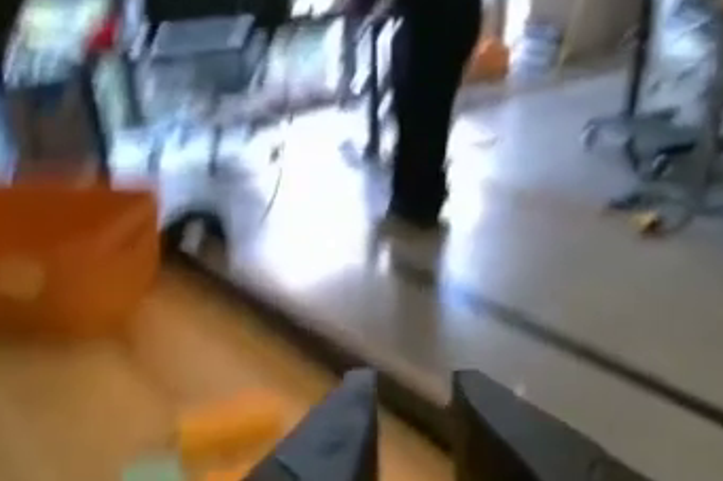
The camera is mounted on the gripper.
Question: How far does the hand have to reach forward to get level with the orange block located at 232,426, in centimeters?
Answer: 25.0 cm

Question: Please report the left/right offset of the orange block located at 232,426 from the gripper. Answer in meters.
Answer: left: 0.084 m

